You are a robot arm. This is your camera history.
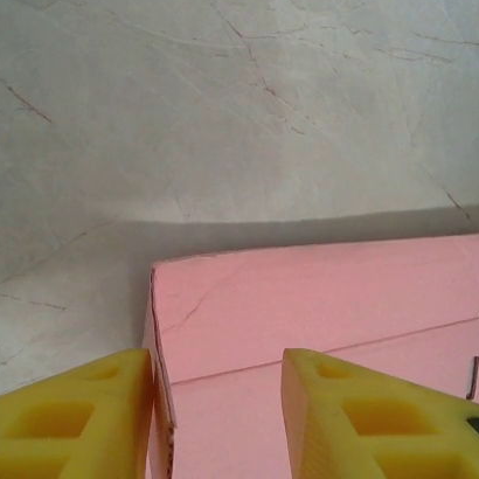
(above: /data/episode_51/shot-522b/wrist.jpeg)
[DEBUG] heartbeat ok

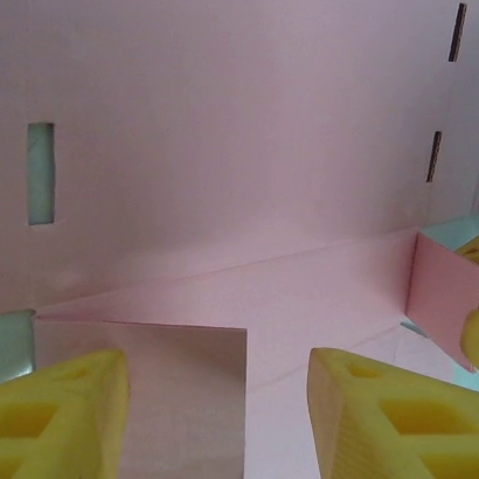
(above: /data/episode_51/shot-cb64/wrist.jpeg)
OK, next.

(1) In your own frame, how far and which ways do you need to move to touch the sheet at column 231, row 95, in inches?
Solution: 0 inches right, then 2 inches up, then 2 inches forward
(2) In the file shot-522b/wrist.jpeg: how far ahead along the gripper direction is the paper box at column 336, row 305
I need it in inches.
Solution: 2 inches
